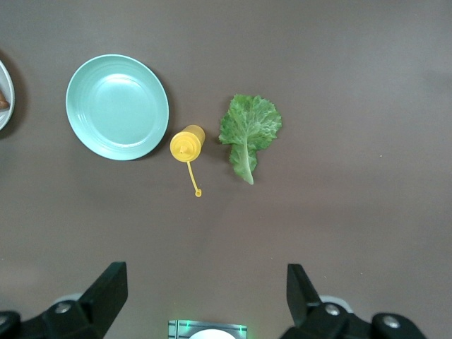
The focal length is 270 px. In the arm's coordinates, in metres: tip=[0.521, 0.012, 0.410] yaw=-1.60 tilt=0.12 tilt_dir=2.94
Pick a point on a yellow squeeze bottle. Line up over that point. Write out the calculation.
Yellow squeeze bottle: pixel (188, 143)
Where the gripper would land: (224, 153)
Offset right in the picture ≈ -0.051 m
Offset up in the picture ≈ 0.042 m
Picture right, in the arm's axes = (cos(yaw), sin(yaw)) = (cos(-1.60), sin(-1.60)) = (-0.029, -1.000)
Picture up, in the arm's axes = (-sin(yaw), cos(yaw)) = (1.000, -0.029)
Move = offset right * picture right + offset up * picture up = -0.051 * (-0.029, -1.000) + 0.042 * (1.000, -0.029) = (0.043, 0.050) m
Goal = tip + move = (0.521, 0.012) + (0.043, 0.050) = (0.564, 0.062) m
Distance to move = sqrt(0.043^2 + 0.050^2) = 0.066 m
Lined up before moving (within 0.02 m)? 0.066 >= 0.02, so no
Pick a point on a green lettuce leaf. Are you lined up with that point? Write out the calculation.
Green lettuce leaf: pixel (248, 131)
Where the gripper would land: (224, 153)
Offset right in the picture ≈ 0.049 m
Offset up in the picture ≈ 0.046 m
Picture right, in the arm's axes = (cos(yaw), sin(yaw)) = (cos(-1.60), sin(-1.60)) = (-0.029, -1.000)
Picture up, in the arm's axes = (-sin(yaw), cos(yaw)) = (1.000, -0.029)
Move = offset right * picture right + offset up * picture up = 0.049 * (-0.029, -1.000) + 0.046 * (1.000, -0.029) = (0.045, -0.050) m
Goal = tip + move = (0.521, 0.012) + (0.045, -0.050) = (0.566, -0.038) m
Distance to move = sqrt(0.045^2 + (-0.050)^2) = 0.067 m
Lined up (within 0.02 m)? 0.067 >= 0.02, so no
